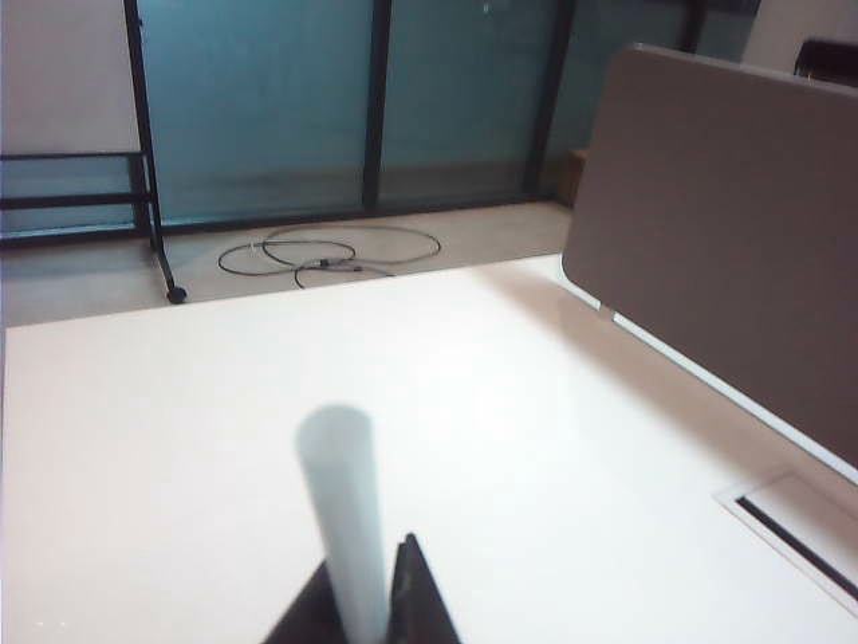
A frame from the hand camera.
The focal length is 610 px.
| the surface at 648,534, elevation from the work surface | 0 millimeters |
